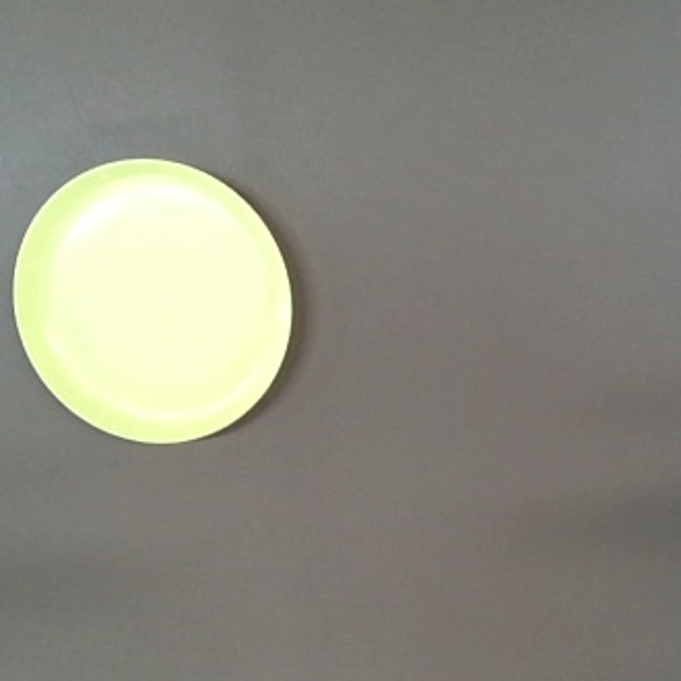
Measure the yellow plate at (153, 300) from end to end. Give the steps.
Real size ≈ 18.8 cm
Opposite edges: (153, 159), (153, 442)
Size in pixels = 442 - 159 = 283 px
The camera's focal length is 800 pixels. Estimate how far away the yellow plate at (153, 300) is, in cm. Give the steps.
Depth = focal length · real size / size in pixels = 800 · 18.8 / 283 = 53.1 cm
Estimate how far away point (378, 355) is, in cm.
54.8
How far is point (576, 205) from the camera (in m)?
0.519
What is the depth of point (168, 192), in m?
0.524
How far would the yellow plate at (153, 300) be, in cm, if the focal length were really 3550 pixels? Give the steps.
Depth = focal length · real size / size in pixels = 3550 · 18.8 / 283 = 235.8 cm
